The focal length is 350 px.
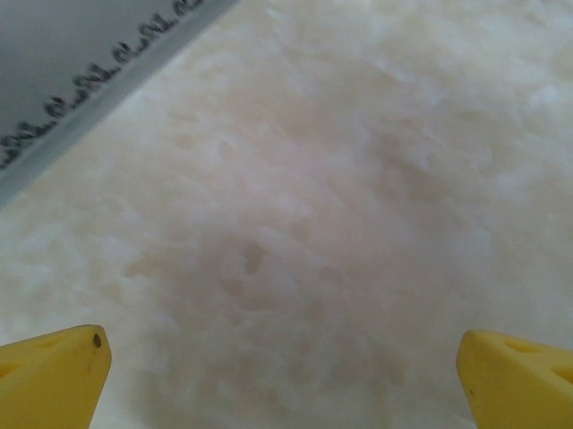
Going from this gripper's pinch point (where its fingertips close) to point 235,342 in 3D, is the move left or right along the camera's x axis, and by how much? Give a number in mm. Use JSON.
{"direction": "left", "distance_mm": 18}

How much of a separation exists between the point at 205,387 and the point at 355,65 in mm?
170

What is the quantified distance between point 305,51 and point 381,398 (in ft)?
0.56

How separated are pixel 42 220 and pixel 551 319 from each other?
0.722 ft

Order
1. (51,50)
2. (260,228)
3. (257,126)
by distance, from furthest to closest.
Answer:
(51,50), (257,126), (260,228)

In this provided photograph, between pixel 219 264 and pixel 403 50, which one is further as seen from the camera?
pixel 403 50

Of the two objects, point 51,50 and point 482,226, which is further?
point 51,50

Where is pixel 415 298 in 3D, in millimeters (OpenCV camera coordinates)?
(55, 33, 141)

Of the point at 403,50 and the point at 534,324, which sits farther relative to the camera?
the point at 403,50

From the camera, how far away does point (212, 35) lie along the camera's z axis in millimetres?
199

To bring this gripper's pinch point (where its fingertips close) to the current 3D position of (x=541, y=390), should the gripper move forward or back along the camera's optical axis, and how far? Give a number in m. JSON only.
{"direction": "back", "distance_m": 0.028}

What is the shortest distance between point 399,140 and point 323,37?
7.7cm

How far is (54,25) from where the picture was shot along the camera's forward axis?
20.1cm

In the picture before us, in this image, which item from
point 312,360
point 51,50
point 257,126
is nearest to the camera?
point 312,360

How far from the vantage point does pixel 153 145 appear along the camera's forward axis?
173 millimetres

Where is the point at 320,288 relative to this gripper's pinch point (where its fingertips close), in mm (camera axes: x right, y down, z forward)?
(16, -5, 50)

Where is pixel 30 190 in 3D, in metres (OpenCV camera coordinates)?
(-0.118, -0.013, 0.165)

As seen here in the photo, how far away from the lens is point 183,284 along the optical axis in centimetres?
14.7

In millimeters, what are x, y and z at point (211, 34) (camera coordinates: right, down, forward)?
(-39, -105, 200)

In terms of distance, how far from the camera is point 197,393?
13.1cm

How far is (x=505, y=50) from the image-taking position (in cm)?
18.8

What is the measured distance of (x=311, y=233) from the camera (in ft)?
0.50

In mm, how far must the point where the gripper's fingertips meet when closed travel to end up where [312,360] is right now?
47

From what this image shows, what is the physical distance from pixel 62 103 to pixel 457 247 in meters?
0.25

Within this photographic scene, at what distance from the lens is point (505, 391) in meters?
0.07

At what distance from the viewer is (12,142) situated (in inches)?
8.67

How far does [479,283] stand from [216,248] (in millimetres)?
110
